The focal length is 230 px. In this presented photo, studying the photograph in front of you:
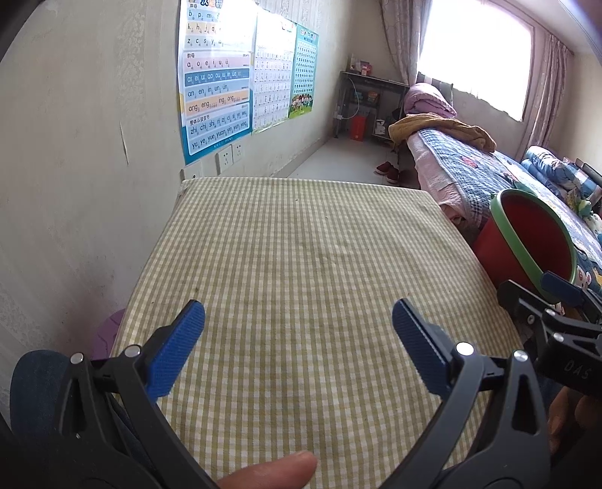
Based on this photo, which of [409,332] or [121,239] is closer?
[409,332]

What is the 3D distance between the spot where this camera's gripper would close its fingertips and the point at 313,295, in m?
0.138

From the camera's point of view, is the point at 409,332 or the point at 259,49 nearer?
the point at 409,332

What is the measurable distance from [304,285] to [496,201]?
0.355 meters

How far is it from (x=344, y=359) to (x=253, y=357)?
3.55 inches

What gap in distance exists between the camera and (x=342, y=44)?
1.592 m

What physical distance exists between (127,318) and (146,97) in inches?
20.16

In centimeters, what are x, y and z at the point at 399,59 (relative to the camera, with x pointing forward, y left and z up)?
(173.3, -104.9, 184.5)

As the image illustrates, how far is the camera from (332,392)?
6.99 inches

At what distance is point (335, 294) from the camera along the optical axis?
0.871 ft

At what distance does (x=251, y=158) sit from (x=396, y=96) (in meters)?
2.048

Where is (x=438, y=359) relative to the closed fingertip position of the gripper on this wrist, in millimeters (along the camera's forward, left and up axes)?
(-69, -49, -8)

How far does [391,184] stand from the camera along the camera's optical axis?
151.1 cm

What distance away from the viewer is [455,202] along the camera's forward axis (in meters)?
0.424

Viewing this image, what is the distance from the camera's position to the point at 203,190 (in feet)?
1.371

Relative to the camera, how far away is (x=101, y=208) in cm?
39.2

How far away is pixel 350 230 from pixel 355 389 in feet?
0.792

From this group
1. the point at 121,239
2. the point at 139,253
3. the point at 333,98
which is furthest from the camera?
the point at 333,98

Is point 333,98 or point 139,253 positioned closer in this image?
point 139,253

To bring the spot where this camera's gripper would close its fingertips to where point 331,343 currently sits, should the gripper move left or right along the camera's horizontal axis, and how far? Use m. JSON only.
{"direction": "right", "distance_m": 0.033}

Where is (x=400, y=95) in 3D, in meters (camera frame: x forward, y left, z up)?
(2.053, -1.116, 1.558)

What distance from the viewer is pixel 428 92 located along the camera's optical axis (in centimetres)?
155.2

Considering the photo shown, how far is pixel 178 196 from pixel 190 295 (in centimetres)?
25.5

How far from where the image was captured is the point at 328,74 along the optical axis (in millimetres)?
1553

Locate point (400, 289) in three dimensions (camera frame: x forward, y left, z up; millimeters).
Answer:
(276, -131, -69)

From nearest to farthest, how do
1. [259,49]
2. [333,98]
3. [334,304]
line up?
[334,304] → [259,49] → [333,98]

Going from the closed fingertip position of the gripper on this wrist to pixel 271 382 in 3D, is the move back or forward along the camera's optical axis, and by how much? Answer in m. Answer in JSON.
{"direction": "forward", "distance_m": 0.051}
